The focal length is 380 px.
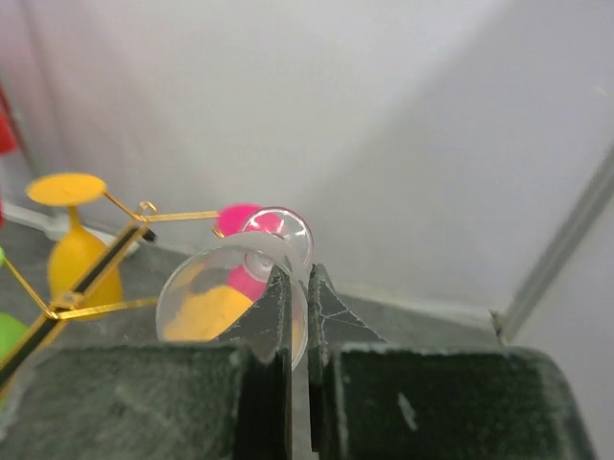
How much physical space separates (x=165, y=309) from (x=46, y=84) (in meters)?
0.721

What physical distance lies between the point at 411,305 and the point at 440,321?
0.063 m

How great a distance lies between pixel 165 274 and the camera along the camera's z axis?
0.728 meters

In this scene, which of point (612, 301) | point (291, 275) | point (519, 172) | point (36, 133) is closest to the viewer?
point (291, 275)

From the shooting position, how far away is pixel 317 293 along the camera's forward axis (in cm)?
10.7

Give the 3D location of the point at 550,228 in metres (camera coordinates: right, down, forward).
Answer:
(0.409, -0.004, 0.623)

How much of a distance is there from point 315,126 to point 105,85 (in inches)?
14.37

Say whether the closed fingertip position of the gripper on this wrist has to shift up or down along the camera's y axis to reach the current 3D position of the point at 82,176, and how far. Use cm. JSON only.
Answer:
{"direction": "up", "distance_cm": 8.2}

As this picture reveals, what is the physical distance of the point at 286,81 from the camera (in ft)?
1.843

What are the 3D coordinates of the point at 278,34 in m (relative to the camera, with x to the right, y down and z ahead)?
(-0.040, -0.279, 0.529)

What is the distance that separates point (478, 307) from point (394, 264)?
20.1 cm

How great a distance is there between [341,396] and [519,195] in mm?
662

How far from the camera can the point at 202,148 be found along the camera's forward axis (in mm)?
650

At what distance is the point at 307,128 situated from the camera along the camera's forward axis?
1.952ft

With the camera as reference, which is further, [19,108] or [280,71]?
[19,108]

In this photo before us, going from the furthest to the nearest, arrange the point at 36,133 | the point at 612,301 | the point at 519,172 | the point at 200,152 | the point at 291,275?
the point at 36,133
the point at 200,152
the point at 519,172
the point at 612,301
the point at 291,275

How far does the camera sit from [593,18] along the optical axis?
46.0cm

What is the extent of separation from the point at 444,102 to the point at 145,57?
464 mm

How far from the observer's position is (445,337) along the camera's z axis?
695 mm

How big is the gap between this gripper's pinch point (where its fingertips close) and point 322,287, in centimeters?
3.6

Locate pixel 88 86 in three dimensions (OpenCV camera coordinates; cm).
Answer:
(-37.4, -24.8, 63.6)

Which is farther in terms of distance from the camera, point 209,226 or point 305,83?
point 209,226

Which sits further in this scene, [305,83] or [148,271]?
[148,271]

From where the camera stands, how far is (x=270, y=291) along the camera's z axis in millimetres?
109

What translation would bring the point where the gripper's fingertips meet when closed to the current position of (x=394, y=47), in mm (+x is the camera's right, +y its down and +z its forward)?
(122, -269, 361)

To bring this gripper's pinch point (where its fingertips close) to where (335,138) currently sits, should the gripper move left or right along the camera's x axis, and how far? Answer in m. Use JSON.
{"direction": "right", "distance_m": 0.047}

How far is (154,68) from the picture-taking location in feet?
1.941
